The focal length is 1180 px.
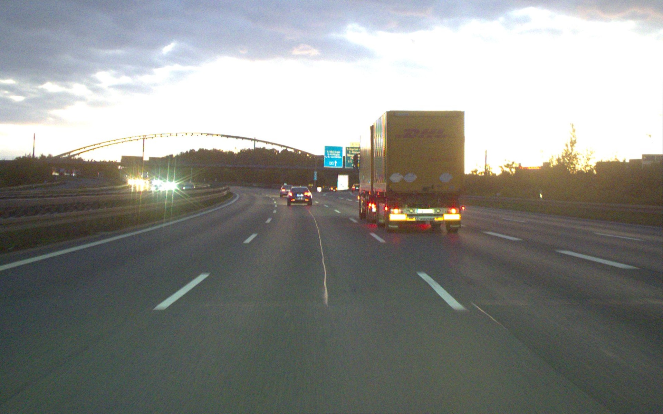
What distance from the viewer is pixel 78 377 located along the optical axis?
943 cm

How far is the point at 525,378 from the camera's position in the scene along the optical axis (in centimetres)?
934

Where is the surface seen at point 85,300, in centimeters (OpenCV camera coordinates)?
(-328, 131, 1588)

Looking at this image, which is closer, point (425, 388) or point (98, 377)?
point (425, 388)

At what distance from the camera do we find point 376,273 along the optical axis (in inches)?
805

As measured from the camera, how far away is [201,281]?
18921 mm

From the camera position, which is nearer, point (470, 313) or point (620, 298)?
point (470, 313)

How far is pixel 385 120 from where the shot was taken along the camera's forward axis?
45946 mm

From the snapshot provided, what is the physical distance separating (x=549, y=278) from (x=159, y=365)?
9.87m

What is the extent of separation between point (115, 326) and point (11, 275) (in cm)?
789

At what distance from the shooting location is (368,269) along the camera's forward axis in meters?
21.5

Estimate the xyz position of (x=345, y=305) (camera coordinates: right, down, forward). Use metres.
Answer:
(0.21, 1.30, 15.12)

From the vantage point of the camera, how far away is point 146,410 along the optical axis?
26.4 ft

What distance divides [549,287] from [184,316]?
6.03 meters

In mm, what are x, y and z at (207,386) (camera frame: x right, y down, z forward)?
(-943, 1412, 9134)

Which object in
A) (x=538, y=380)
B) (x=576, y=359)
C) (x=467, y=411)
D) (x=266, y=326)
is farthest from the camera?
(x=266, y=326)

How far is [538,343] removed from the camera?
1141 cm

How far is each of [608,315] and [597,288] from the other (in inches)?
136

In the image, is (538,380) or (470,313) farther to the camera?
(470,313)

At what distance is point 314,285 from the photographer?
18.0 metres

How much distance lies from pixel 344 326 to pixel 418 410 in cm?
473

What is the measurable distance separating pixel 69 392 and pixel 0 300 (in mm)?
7723

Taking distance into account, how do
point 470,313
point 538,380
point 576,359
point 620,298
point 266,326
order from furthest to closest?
point 620,298 → point 470,313 → point 266,326 → point 576,359 → point 538,380
